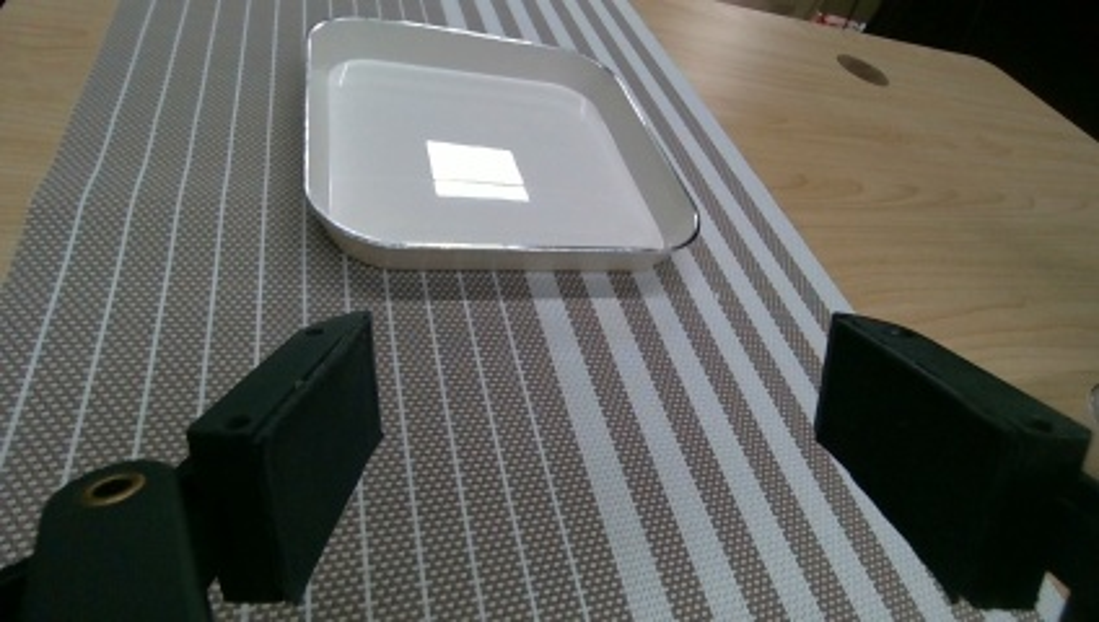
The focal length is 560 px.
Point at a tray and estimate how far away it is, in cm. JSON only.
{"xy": [485, 161], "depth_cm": 24.3}
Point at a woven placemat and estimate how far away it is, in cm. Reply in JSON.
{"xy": [605, 483], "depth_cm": 16.4}
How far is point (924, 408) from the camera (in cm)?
7.3
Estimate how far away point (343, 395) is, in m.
0.08
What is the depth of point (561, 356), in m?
0.19
